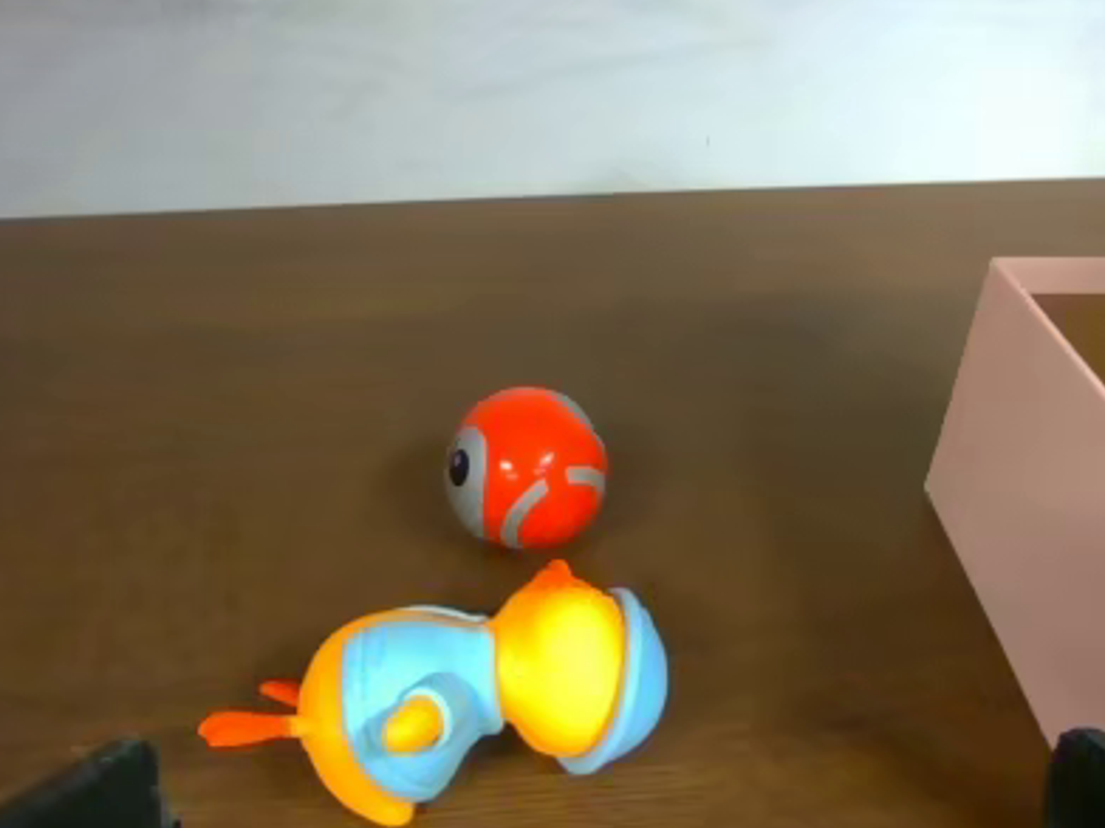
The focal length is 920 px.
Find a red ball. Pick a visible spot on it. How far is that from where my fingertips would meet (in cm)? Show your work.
Where the fingertips would meet: at (609, 785), depth ≈ 9.5 cm
Red ball: at (529, 453), depth ≈ 31.1 cm
Ahead = object depth - fingertip depth = 31.1 - 9.5 = 21.6 cm
Right of the fingertips ≈ -2.9 cm
Down from the fingertips ≈ -3.6 cm
Total distance = sqrt(ahead^2 + right^2 + down^2) = sqrt(21.6^2 + (-2.9)^2 + (-3.6)^2) = 22.1 cm
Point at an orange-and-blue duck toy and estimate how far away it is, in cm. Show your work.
Location: (428, 673)
Edges: (407, 607), (454, 770)
Size in the image = sqrt((454 - 407)^2 + (770 - 607)^2) = 170 px
True size ≈ 4.5 cm
Depth = focal length * true size / size in the image = 920 * 4.5 / 170 = 24.4 cm
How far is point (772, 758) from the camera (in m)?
0.28
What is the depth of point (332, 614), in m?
0.32
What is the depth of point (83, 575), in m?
0.33
